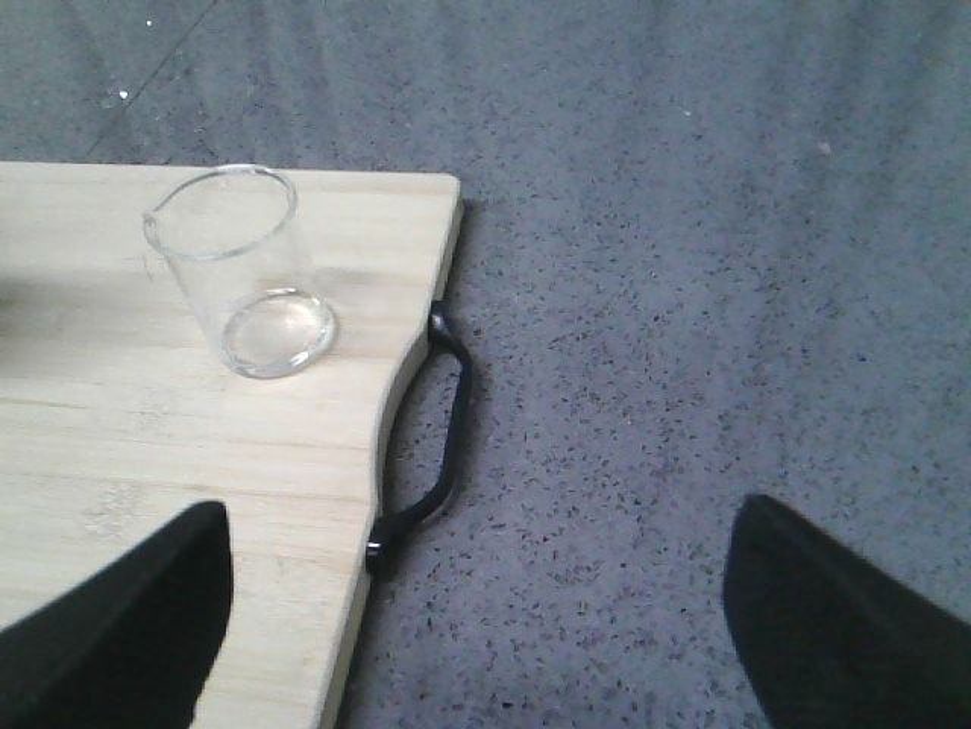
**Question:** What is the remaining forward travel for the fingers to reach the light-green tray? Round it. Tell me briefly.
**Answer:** I don't see any light-green tray in this image.

